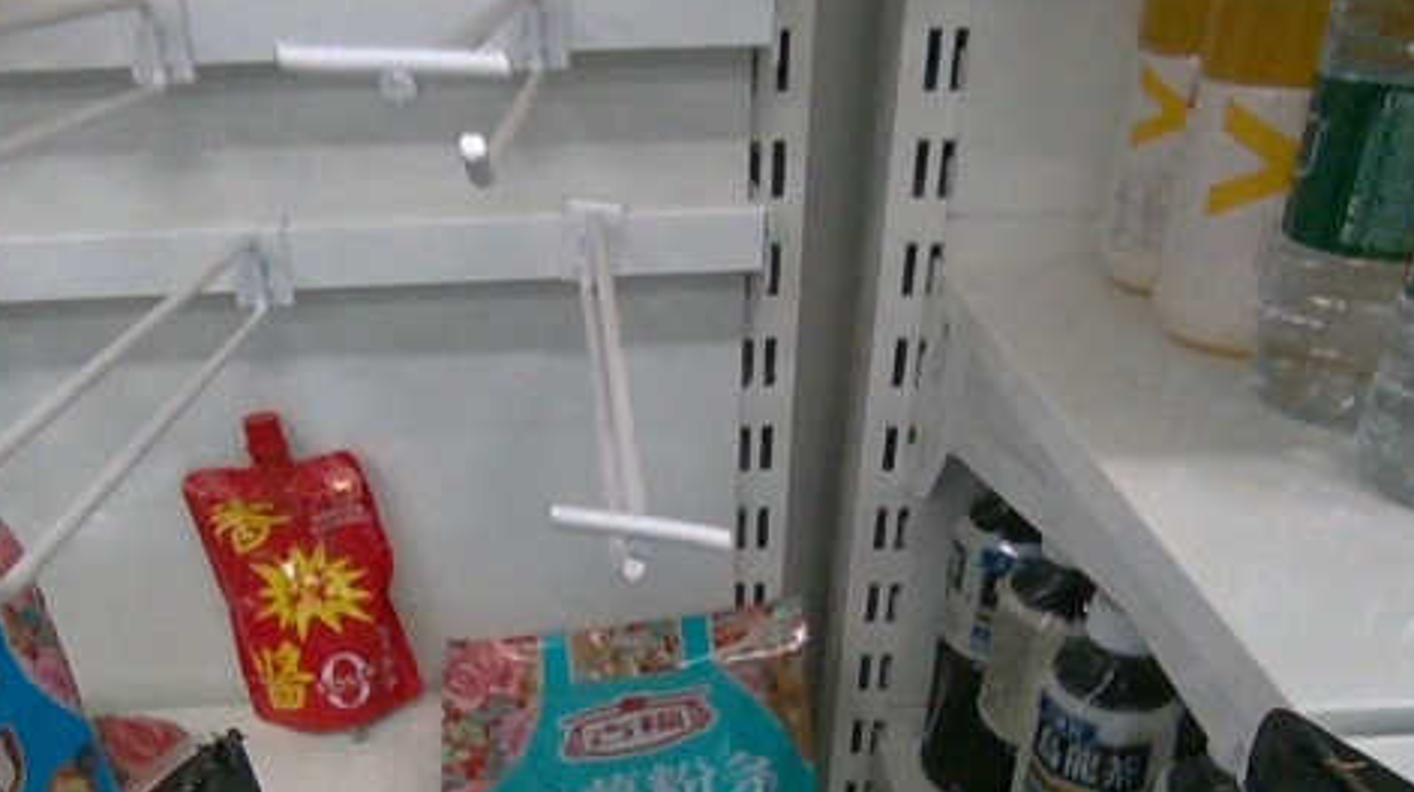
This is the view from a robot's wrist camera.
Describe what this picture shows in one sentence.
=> White store shelving with mostly empty metal hooks above a red spouted pouch and a teal food bag on the left, and bottled drinks on shelves to the right.
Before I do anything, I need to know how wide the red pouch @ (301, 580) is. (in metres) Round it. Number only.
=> 0.09
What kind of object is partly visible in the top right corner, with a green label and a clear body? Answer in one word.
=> Bottle
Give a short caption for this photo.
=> Packaged foods and drinks on white store shelves
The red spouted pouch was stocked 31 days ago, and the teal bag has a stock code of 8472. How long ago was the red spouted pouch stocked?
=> 31 days ago
